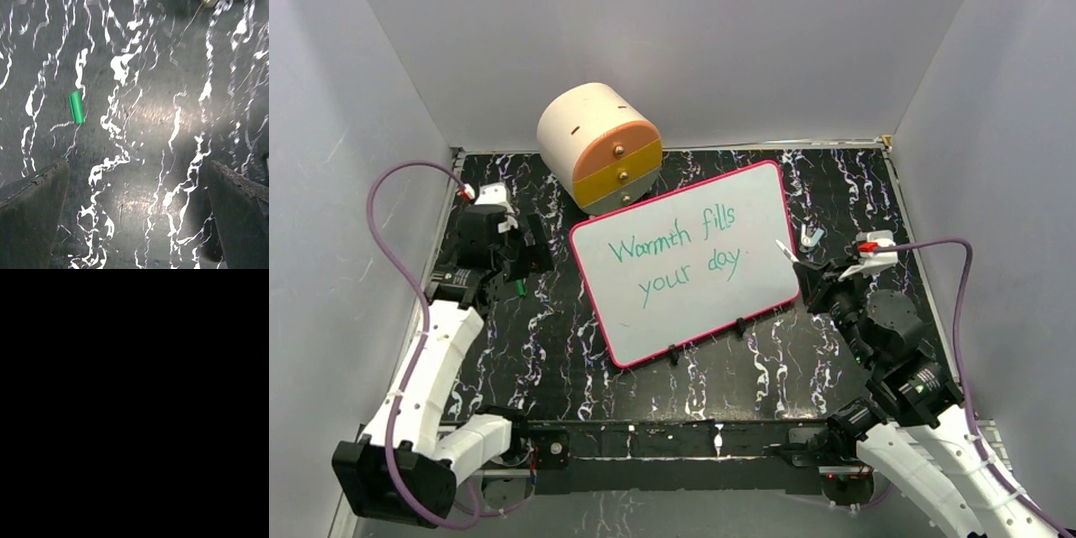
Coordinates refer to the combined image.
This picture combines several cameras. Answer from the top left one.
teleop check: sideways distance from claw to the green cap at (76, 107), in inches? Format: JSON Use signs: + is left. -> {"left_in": 3.2}
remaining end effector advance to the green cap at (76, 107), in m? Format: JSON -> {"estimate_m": 0.151}
